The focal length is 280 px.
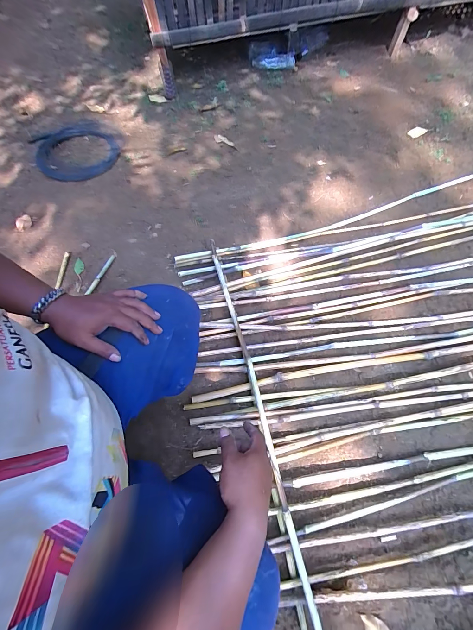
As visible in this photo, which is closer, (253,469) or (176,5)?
(253,469)

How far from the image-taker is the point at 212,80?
1.494 m

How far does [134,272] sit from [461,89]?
5.825ft

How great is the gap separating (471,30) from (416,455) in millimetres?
2385

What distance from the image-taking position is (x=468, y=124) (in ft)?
4.259

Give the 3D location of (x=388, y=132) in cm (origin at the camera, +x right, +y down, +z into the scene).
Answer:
(67.4, -81.0, 126.0)

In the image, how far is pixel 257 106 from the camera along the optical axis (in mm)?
1406

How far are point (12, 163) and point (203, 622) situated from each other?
1.791 m

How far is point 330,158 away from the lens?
1.202 metres

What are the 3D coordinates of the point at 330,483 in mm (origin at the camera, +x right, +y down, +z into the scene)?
(231, 415, 698)

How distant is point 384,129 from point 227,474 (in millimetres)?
1519

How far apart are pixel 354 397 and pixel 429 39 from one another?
212.6 cm

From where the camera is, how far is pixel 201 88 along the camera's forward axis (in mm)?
1498

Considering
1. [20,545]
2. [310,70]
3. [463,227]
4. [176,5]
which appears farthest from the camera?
[310,70]

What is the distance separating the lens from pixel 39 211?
118.8cm

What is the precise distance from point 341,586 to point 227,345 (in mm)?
611

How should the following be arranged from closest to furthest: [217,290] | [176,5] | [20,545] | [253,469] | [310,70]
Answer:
[20,545]
[253,469]
[217,290]
[176,5]
[310,70]

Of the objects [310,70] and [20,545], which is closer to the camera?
[20,545]

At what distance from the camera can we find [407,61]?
1.516 metres

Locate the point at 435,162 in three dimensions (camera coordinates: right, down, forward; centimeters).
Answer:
(83.0, -63.5, 118.2)

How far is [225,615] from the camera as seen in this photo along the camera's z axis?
0.923 ft

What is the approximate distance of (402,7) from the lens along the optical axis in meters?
1.373

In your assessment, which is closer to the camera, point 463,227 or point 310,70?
point 463,227
